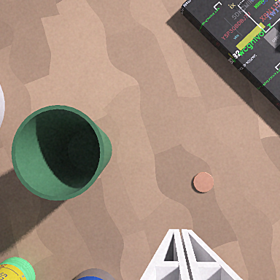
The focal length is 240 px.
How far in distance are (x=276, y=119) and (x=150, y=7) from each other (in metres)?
0.172

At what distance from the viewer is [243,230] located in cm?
23.6

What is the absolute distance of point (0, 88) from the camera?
0.851ft

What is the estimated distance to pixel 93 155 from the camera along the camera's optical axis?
247 millimetres

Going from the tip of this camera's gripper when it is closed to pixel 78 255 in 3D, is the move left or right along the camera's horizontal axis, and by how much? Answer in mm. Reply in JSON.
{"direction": "left", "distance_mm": 81}

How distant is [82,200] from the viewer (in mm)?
252

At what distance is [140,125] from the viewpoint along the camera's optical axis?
0.812 feet

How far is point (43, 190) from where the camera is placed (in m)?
0.181

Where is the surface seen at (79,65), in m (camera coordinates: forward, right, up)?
(0.255, -0.064, 0.079)

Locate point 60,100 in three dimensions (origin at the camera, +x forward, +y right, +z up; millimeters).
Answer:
(256, -84, 42)

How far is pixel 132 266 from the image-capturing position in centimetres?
24.5

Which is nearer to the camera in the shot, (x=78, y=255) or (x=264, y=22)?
(x=264, y=22)

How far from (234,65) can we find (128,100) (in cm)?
11.2

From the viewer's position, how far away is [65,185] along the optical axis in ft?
0.660

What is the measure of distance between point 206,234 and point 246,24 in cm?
20.9

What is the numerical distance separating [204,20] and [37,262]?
0.298 metres

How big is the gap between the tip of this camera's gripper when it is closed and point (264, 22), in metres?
0.224

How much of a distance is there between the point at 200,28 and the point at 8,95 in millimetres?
212

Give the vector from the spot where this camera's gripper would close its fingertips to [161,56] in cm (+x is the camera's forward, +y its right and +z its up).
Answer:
(14.6, 0.5, 13.1)

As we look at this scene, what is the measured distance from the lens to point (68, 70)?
0.255 metres

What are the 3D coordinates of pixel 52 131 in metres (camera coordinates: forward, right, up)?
(0.213, -0.077, 0.007)

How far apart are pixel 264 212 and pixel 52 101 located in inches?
9.63
